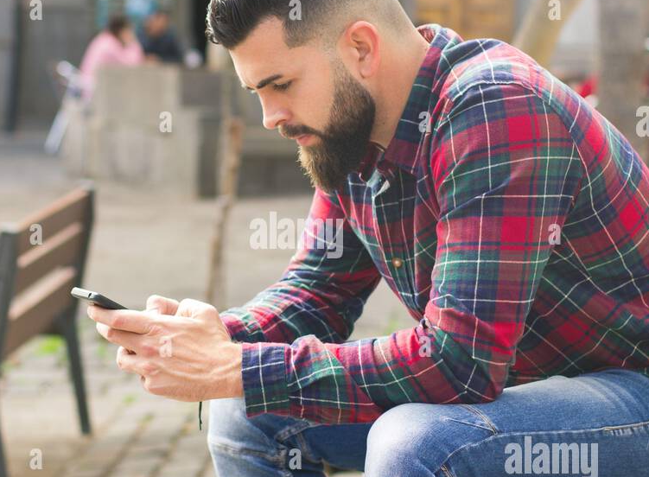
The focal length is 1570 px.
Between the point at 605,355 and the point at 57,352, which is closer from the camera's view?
the point at 605,355

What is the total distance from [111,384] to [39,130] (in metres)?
13.2

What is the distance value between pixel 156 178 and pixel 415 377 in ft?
36.2

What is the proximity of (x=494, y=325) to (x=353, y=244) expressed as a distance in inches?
26.6

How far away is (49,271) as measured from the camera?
5405 mm

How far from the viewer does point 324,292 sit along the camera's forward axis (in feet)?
10.4

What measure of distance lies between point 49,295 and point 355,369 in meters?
3.17

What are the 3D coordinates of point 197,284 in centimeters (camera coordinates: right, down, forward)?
(-71, 26, 874)

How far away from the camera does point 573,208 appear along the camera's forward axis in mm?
2656

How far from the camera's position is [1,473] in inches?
189

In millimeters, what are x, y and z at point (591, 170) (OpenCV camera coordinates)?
(447, -113, 2639)

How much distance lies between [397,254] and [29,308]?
263 centimetres

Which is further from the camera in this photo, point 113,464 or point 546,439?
point 113,464

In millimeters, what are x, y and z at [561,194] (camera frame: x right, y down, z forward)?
(388, -71, 2582)

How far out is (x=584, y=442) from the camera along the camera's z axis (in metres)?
2.58

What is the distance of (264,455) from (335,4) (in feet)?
2.82

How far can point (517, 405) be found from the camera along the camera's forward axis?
8.51 ft

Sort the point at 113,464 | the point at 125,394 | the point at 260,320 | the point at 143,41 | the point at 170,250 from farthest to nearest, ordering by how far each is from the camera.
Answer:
the point at 143,41 → the point at 170,250 → the point at 125,394 → the point at 113,464 → the point at 260,320

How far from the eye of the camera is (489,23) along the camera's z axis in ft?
74.0

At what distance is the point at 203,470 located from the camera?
5.34 metres

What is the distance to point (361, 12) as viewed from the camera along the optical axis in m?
2.72

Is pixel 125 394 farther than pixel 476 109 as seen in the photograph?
Yes

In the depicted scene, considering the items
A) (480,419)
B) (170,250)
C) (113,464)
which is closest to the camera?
(480,419)
